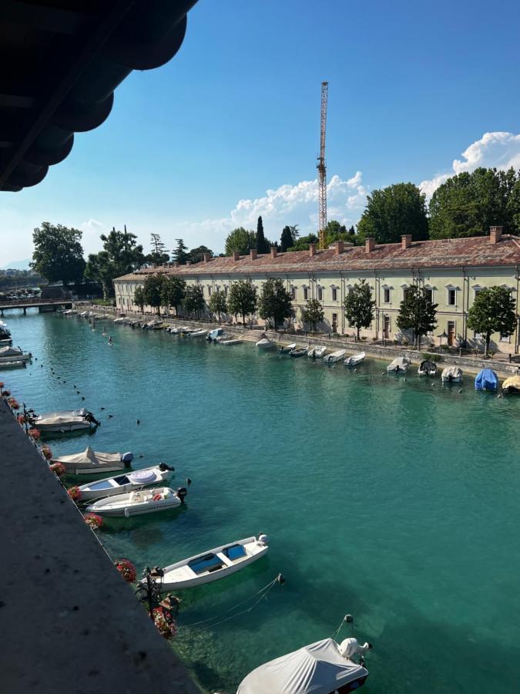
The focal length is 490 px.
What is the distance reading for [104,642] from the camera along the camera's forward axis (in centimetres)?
416

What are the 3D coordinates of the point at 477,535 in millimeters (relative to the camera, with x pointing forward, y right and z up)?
(18188, 8017, -6951)

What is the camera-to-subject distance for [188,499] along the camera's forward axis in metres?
21.5

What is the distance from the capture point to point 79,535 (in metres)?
5.68

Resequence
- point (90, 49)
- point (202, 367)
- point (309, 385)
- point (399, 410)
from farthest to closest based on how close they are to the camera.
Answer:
point (202, 367)
point (309, 385)
point (399, 410)
point (90, 49)

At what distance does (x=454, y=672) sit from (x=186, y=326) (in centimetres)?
6451

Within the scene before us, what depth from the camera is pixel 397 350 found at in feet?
147

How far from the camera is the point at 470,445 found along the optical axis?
26.3 m

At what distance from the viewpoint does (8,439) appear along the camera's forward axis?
9227 mm

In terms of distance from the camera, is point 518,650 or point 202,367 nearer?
point 518,650

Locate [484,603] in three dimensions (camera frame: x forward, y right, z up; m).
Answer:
(14.82, 6.74, -7.70)

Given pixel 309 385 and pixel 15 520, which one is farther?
pixel 309 385

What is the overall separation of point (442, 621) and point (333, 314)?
43.3m

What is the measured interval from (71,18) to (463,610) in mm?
16642

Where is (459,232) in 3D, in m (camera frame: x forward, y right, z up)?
(75.00, 30.36, 17.41)

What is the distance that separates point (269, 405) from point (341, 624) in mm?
21332

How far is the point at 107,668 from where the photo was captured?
388cm

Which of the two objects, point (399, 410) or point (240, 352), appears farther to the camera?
point (240, 352)

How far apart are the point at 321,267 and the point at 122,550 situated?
1703 inches

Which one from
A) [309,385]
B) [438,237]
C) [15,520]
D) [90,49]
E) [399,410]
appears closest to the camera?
[90,49]

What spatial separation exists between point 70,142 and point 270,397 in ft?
99.5

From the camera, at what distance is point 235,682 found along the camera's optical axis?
1215 centimetres

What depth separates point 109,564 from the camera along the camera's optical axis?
17.0ft
